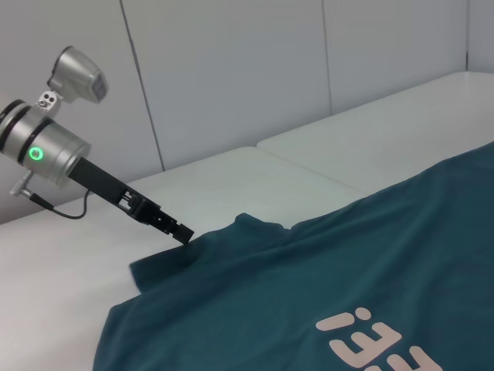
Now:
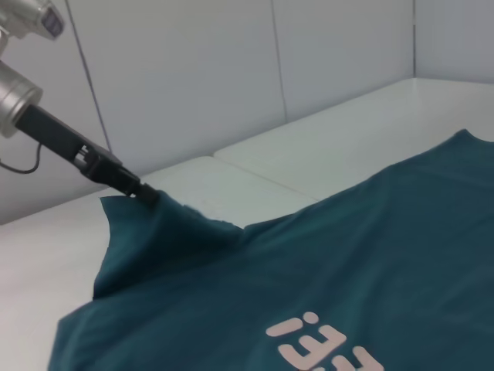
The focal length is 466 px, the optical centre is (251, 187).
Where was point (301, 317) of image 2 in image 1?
[352, 312]
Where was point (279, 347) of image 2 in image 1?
[330, 342]
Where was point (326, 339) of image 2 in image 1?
[380, 337]
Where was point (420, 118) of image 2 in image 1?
[474, 112]
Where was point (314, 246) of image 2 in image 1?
[364, 240]
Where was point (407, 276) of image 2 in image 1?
[466, 275]
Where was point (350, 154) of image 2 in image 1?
[399, 148]
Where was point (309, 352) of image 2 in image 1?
[362, 350]
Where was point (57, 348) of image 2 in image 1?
[105, 331]
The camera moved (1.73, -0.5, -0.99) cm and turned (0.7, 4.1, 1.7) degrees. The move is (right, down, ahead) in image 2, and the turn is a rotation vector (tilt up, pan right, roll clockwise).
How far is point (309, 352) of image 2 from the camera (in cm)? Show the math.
In image 1: (362, 350)
Lens distortion: small
Without the rotation = (362, 350) rotated by (-0.7, -4.1, -1.7) degrees = (332, 351)
Shift in x = 332 - 309 = 23 px
Pixels from centre = 332 - 251 = 81 px
Depth = (focal length * move right - pixels from centre * move ahead) / shift = (466 * 1.73 - 81 * (-0.99)) / 23 = (806.18 - (-80.19)) / 23 = 886.37 / 23 = 38.5 cm
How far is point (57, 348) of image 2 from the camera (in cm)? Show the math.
In image 1: (105, 331)
Lens distortion: small
Without the rotation = (105, 331) rotated by (-0.7, -4.1, -1.7) degrees = (71, 346)
Shift in x = 71 - 57 = 14 px
Pixels from centre = 71 - 251 = -180 px
Depth = (focal length * move right - pixels from centre * move ahead) / shift = (466 * 1.73 - (-180) * (-0.99)) / 14 = (806.18 - 178.2) / 14 = 627.98 / 14 = 44.9 cm
